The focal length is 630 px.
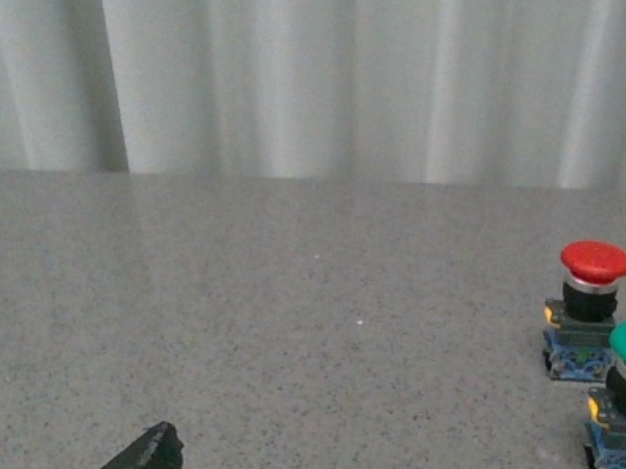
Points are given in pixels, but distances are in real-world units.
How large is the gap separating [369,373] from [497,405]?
3.01 inches

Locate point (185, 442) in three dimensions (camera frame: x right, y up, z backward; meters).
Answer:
(-0.064, -0.106, -0.318)

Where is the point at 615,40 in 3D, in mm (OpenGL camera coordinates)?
(290, 187, -598)

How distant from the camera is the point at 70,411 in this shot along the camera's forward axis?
34.6cm

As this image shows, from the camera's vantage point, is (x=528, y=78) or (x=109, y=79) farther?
(x=109, y=79)

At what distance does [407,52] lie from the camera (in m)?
0.642

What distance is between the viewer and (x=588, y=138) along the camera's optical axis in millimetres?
637

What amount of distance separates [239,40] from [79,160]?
22.2cm

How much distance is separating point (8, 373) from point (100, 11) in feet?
1.389

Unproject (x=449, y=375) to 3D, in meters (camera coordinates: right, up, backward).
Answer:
(0.081, -0.083, -0.361)

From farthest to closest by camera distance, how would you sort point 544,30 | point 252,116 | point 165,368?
point 252,116 → point 544,30 → point 165,368

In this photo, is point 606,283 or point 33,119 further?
point 33,119

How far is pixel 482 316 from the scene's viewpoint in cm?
42.0

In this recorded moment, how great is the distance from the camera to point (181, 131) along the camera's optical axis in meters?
0.703

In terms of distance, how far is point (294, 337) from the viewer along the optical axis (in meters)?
0.406

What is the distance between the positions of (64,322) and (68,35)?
14.49 inches

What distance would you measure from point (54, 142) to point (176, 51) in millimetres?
167

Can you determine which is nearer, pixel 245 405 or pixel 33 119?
pixel 245 405

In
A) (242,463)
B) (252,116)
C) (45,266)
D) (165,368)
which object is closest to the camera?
(242,463)

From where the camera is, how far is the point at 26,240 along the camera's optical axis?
559 mm

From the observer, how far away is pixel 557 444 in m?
0.303

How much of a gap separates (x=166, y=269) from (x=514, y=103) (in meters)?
0.391

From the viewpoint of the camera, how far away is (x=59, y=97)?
2.285 feet
